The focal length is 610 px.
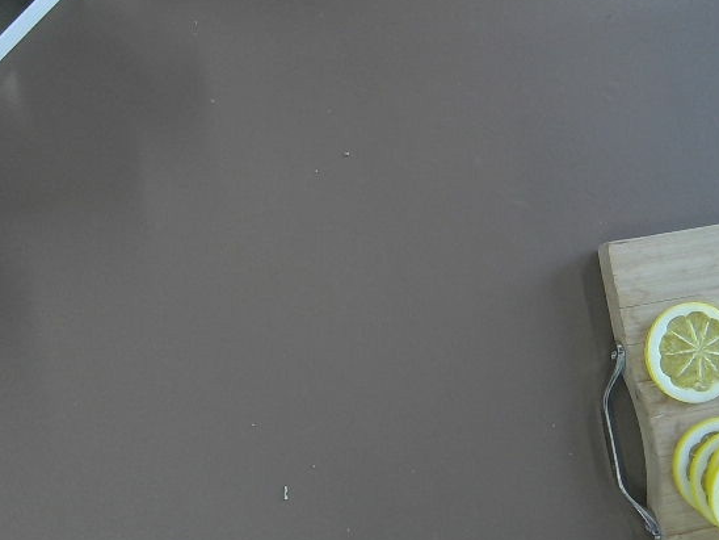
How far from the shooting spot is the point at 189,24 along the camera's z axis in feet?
1.271

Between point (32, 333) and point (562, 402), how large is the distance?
31.9 centimetres

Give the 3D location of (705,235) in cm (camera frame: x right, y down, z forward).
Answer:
(21.1, -2.1, 36.6)

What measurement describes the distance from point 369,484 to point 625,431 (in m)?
0.158

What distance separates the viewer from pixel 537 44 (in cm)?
39.1

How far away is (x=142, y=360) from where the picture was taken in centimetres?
36.6

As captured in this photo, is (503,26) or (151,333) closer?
(151,333)

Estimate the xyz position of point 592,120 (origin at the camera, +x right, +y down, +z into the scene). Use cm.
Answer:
(15.0, -9.6, 38.6)

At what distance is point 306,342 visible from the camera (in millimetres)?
369

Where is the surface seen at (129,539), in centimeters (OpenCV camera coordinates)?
(-13.2, 15.4, 35.6)

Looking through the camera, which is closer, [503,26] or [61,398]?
[61,398]

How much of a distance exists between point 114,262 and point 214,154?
3.48 inches

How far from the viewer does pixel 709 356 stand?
0.354m

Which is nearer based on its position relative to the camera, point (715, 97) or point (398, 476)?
point (398, 476)

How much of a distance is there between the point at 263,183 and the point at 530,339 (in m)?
0.190

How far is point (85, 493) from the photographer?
0.358 meters

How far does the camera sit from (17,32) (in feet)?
1.251

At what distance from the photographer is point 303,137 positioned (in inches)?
15.02

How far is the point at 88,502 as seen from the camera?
1.173ft

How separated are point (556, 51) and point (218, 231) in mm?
245

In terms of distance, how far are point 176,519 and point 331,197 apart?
0.685ft
